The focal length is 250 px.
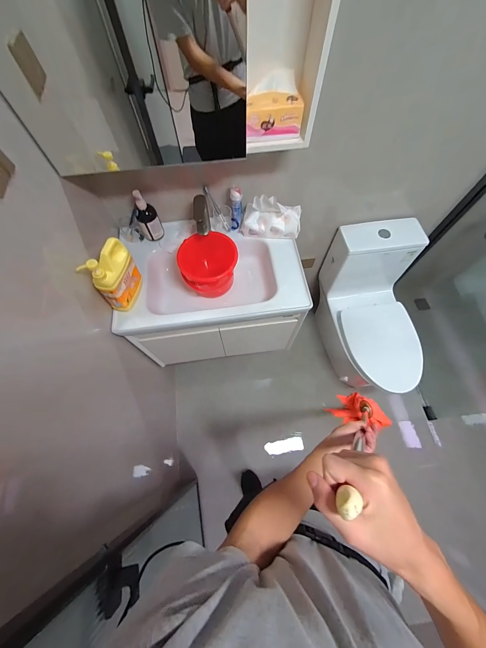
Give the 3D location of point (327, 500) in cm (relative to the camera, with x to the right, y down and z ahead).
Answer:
(8.1, 17.0, 24.1)

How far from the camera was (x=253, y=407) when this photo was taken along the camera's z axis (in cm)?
163.8

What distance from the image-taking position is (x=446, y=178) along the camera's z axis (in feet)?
3.41

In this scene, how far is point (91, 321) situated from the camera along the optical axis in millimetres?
746

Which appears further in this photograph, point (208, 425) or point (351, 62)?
point (208, 425)

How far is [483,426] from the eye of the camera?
148.3cm

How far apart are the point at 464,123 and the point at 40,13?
4.988 feet

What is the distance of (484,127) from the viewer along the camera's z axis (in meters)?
0.90

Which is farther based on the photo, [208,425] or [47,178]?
[208,425]

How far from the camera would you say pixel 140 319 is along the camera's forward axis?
904 millimetres

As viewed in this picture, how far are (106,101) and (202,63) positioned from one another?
0.47m

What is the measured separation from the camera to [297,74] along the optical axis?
642 mm

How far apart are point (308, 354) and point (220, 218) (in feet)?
3.36

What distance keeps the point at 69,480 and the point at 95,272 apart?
1.862ft

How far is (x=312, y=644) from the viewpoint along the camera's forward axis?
0.679 ft

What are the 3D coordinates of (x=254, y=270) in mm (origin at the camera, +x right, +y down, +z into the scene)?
(48, -215, 1014)

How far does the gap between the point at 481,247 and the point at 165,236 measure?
5.188 feet

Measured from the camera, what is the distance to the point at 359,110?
1.08m

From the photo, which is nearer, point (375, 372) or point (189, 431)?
point (375, 372)

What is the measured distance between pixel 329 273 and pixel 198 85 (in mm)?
1122

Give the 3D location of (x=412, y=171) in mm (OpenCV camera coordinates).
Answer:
(717, -649, 1062)

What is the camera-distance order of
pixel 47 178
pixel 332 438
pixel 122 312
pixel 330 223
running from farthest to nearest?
pixel 330 223 > pixel 122 312 > pixel 47 178 > pixel 332 438

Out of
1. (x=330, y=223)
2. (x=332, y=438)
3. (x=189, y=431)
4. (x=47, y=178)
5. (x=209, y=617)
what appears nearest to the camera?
(x=209, y=617)
